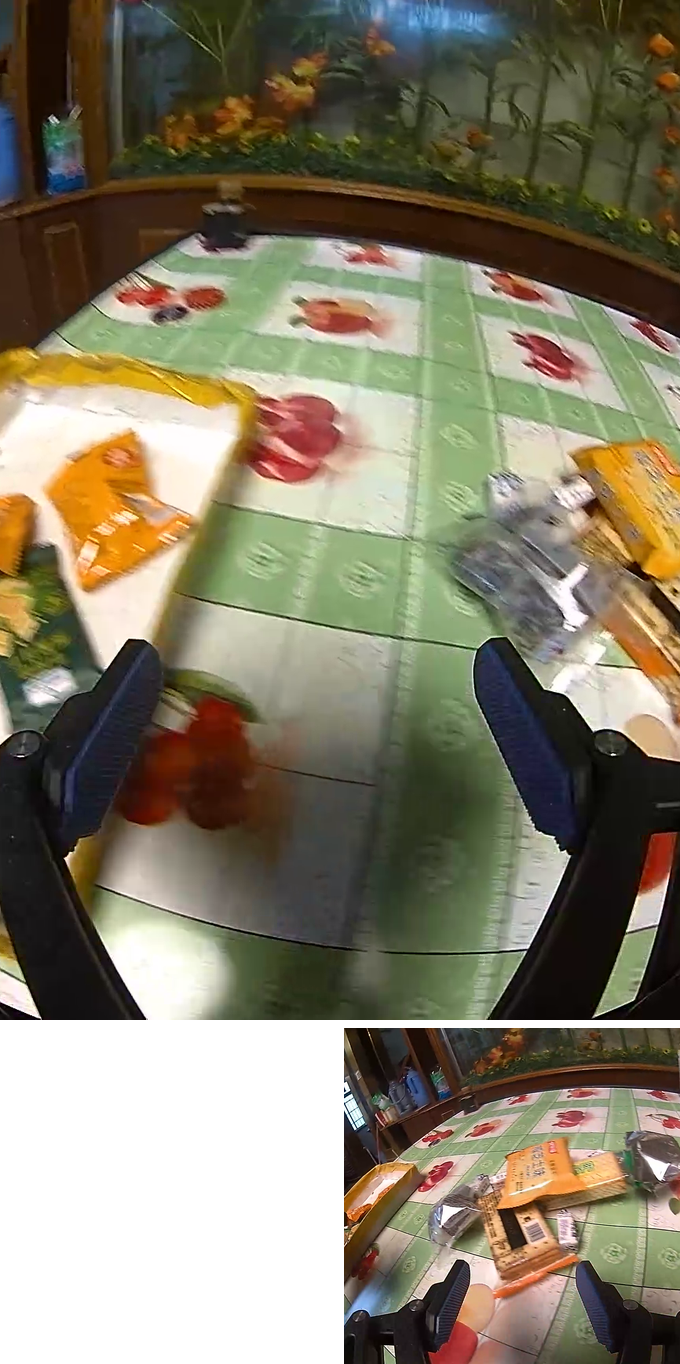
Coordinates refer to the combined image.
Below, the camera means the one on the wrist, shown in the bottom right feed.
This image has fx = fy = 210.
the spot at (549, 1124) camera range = 39.3 centimeters
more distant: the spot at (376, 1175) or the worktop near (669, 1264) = the spot at (376, 1175)
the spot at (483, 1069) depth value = 129.1 centimeters
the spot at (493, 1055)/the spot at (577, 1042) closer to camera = the spot at (577, 1042)
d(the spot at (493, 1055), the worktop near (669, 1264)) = 147.1 centimeters
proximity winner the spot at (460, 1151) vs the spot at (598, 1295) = the spot at (598, 1295)
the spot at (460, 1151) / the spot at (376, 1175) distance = 23.1 centimeters
